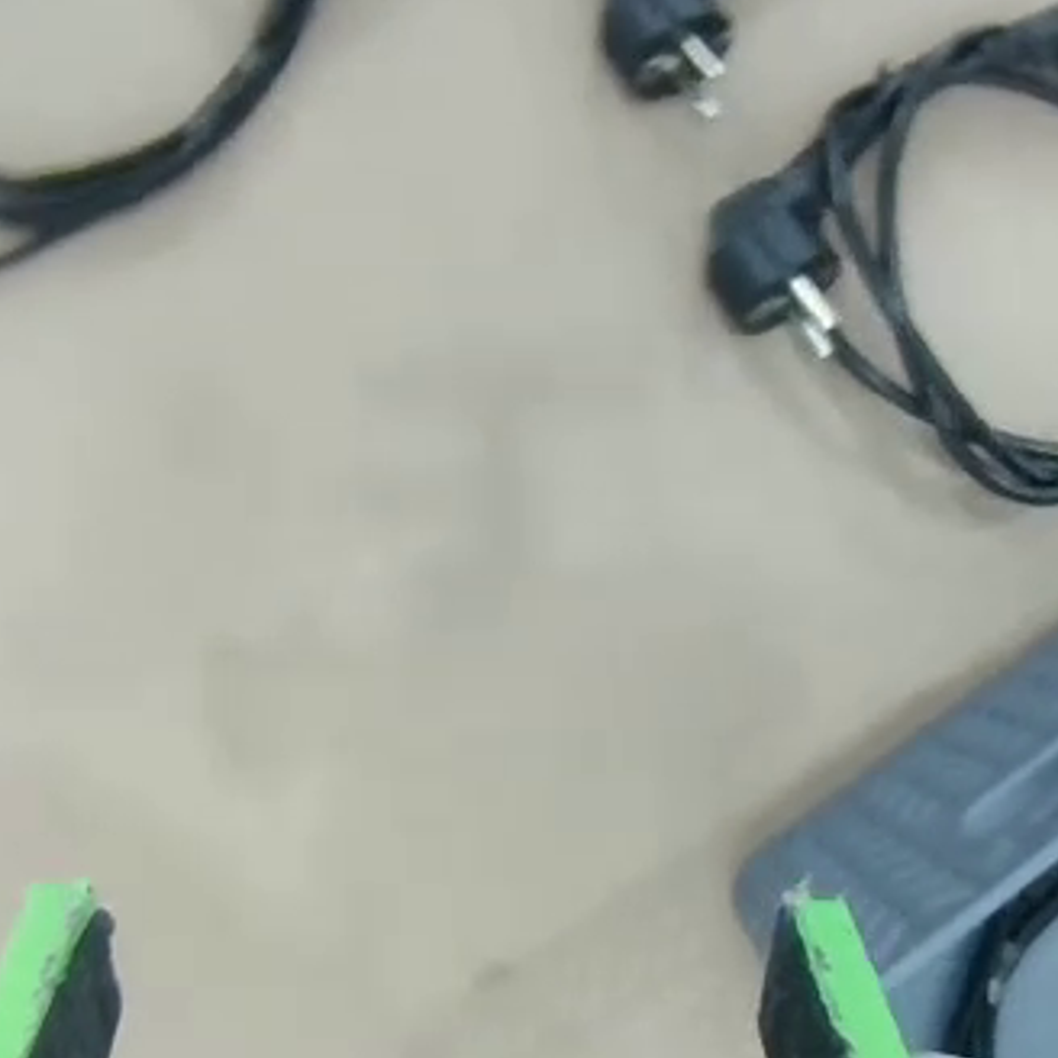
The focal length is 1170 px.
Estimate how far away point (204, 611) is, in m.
0.341
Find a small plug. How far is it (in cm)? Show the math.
Position in the image: (772, 269)
Edges: (715, 294), (834, 254)
Size in pixels = sqrt((834 - 715)**2 + (294 - 254)**2) = 126 px
Physical size ~ 3.7 cm
Depth = focal length * physical size / size in pixels = 1170 * 3.7 / 126 = 34.4 cm
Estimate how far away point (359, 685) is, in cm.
34.7
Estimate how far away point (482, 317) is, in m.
0.342
